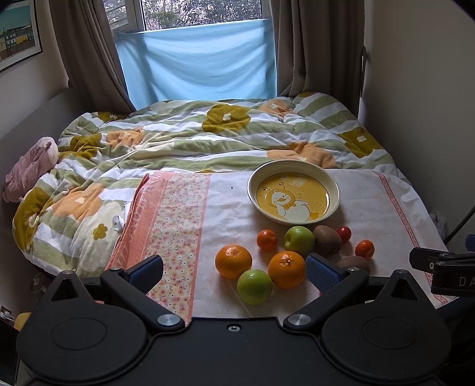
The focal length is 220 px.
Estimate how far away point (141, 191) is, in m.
0.520
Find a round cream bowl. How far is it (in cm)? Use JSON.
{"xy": [272, 168], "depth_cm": 51.9}
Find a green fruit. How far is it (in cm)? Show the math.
Pixel: (254, 283)
Endpoints: (236, 287), (272, 287)
Size in pixels = 272 - 236 = 36 px
Actual size ~ 5.2 cm
Depth = focal length * actual size / size in pixels = 220 * 5.2 / 36 = 31.8 cm
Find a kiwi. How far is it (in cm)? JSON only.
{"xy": [327, 239], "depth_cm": 35.0}
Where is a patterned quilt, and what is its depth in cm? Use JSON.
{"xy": [63, 228], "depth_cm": 67.0}
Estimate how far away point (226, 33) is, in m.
1.195
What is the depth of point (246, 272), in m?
0.320
